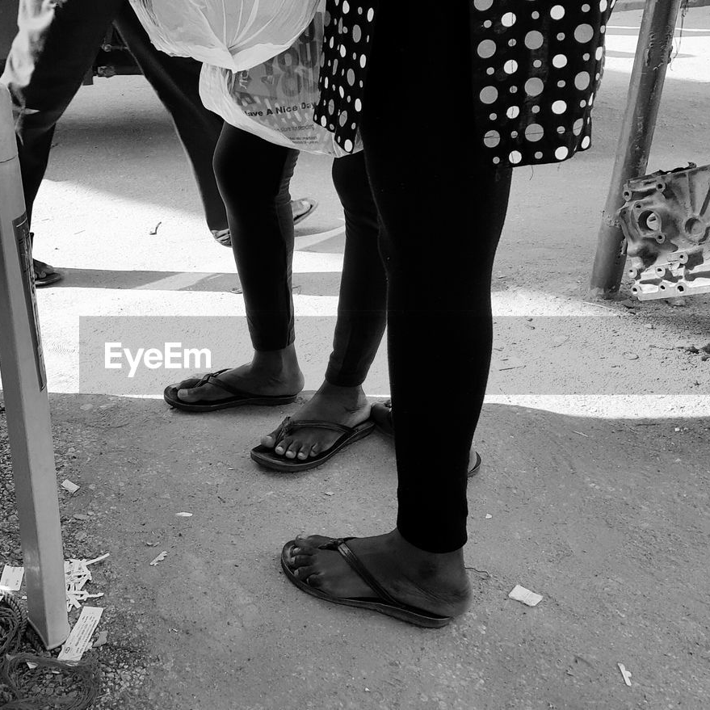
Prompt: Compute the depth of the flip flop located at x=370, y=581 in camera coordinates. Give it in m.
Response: about 1.769 m

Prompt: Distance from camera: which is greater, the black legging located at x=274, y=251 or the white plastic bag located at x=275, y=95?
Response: the black legging

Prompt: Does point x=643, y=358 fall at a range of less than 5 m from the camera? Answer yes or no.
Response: yes

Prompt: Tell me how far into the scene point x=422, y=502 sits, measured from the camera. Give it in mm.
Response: about 1693 mm

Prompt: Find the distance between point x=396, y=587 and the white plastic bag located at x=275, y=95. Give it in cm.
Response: about 67.1 cm

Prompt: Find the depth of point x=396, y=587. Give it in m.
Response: about 1.746 m

